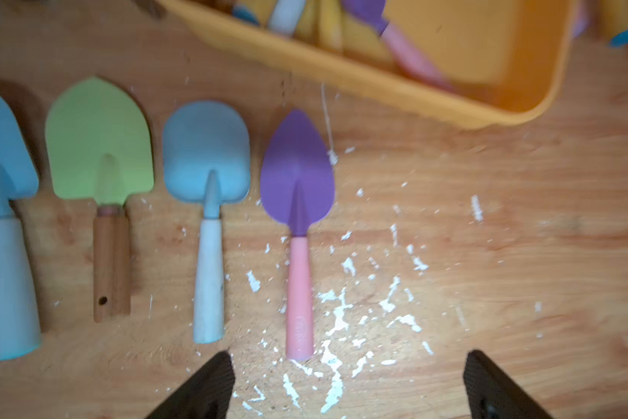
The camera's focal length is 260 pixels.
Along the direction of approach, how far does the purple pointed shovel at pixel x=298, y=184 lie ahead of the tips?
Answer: It's 17.1 cm.
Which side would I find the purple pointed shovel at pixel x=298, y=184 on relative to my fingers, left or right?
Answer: Left!
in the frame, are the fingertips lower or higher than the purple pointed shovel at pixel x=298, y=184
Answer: In the frame, the fingertips appear lower than the purple pointed shovel at pixel x=298, y=184.
